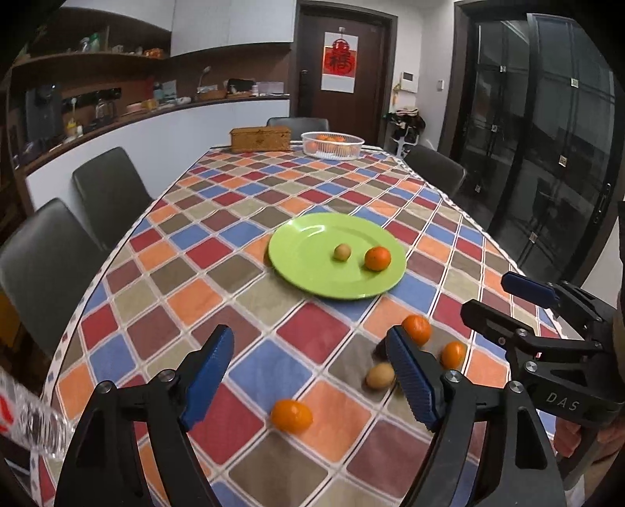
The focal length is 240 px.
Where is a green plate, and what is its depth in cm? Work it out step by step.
Location: (302, 247)
Opposite edges: (269, 242), (404, 269)
Apparent size = sqrt((404 - 269)^2 + (269 - 242)^2) = 138 px
Physical size ≈ 21.6 cm
Depth = focal length * physical size / apparent size = 240 * 21.6 / 138 = 37.6 cm
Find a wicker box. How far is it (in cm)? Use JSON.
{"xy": [246, 139], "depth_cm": 88.1}
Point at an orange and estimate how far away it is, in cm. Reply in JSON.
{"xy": [291, 416], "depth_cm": 17.9}
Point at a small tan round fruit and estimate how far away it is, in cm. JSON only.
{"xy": [381, 375], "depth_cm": 21.5}
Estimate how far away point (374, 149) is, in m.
1.111
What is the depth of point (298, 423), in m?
0.178
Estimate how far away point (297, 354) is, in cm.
25.5
